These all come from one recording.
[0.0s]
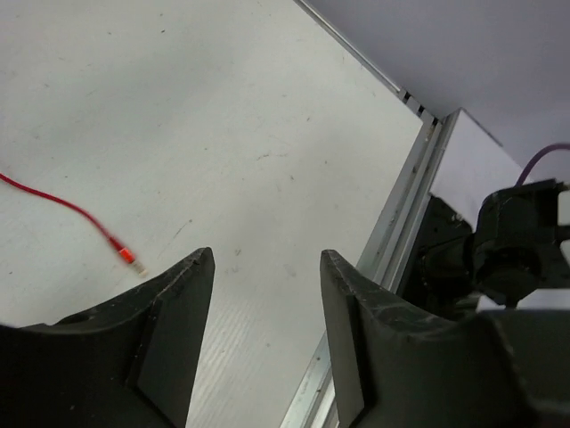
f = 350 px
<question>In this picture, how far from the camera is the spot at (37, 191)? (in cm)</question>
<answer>Approx. 25.2 centimetres</answer>
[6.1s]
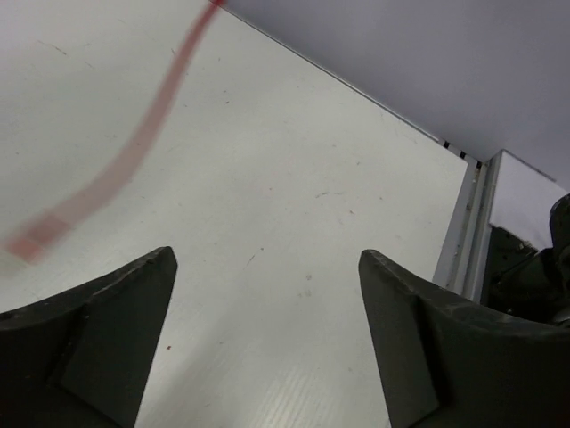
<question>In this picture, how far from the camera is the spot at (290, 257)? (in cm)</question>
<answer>Approx. 31.6 centimetres</answer>
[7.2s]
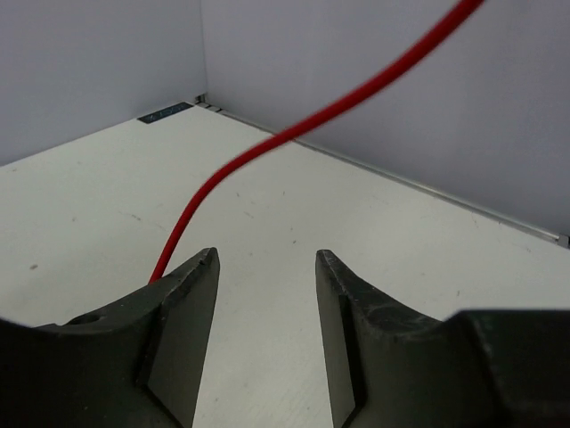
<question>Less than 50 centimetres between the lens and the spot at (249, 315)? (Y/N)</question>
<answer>Y</answer>
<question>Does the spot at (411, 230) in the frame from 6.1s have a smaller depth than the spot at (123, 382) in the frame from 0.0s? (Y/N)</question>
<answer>N</answer>
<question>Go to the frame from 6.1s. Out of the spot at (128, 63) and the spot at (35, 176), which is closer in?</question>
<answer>The spot at (35, 176)</answer>
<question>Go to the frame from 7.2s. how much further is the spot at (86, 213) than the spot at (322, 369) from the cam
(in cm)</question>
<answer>Approx. 13.3 centimetres</answer>
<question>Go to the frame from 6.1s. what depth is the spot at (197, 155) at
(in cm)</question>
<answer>Approx. 35.4 centimetres</answer>
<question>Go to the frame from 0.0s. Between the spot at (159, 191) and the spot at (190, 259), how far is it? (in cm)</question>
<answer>Approx. 18.1 centimetres</answer>
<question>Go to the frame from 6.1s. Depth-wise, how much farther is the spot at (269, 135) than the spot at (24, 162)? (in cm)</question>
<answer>Approx. 11.7 centimetres</answer>
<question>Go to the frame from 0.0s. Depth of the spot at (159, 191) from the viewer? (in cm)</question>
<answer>Approx. 29.2 centimetres</answer>
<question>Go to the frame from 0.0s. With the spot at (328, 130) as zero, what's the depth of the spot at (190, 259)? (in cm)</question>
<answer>Approx. -27.7 centimetres</answer>
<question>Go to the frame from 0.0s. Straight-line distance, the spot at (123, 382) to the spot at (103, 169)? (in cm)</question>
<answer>Approx. 24.7 centimetres</answer>
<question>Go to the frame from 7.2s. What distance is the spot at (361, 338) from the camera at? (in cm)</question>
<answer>Approx. 6.5 centimetres</answer>
